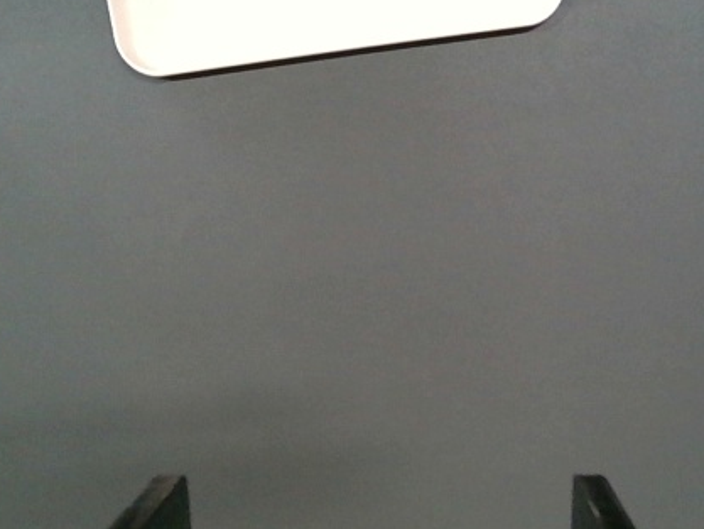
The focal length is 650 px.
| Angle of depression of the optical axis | 80° |
